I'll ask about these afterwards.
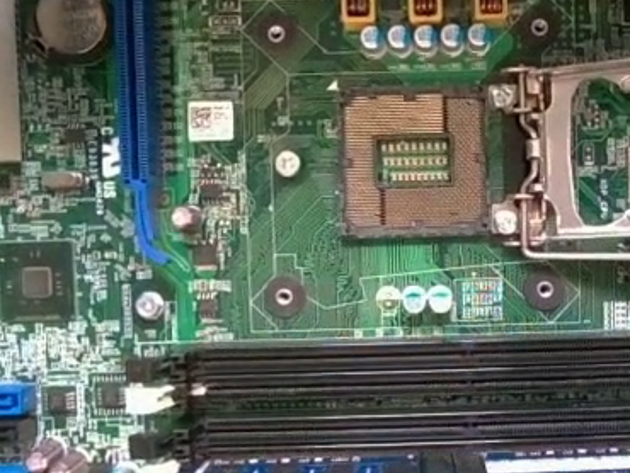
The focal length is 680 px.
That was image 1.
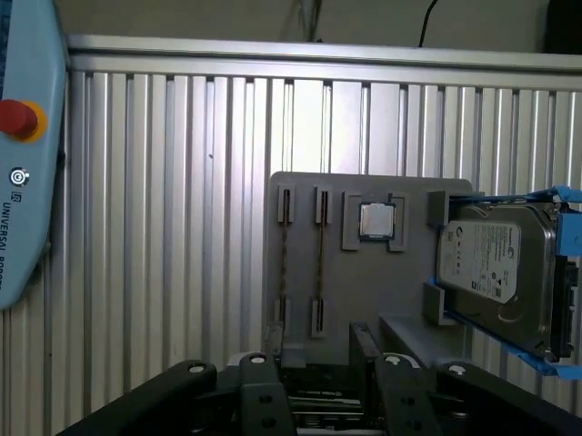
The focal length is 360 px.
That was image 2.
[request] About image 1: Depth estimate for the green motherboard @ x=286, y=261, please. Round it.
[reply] Approx. 20 cm
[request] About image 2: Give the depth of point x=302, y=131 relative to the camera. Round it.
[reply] Approx. 36 cm
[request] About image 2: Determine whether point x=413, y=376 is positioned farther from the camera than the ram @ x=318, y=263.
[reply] No
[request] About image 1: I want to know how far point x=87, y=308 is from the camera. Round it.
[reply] Approx. 21 cm
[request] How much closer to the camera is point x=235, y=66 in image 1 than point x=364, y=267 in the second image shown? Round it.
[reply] 16 cm
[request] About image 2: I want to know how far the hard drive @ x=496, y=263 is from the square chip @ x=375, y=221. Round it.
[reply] Approx. 11 cm
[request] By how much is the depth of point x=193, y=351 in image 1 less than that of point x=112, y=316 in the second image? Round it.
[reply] 17 cm
